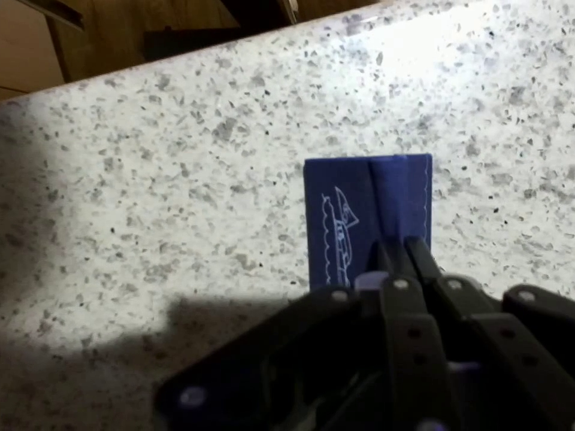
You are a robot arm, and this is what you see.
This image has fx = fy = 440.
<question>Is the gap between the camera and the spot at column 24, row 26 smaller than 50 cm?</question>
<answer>Nope</answer>
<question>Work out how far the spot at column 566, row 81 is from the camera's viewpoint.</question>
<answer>It's roughly 21 cm from the lens.</answer>
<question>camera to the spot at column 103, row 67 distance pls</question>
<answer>Roughly 112 cm.</answer>
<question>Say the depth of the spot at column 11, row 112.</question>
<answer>Roughly 24 cm from the viewpoint.</answer>
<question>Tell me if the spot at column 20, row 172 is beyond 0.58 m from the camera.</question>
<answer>Nope</answer>
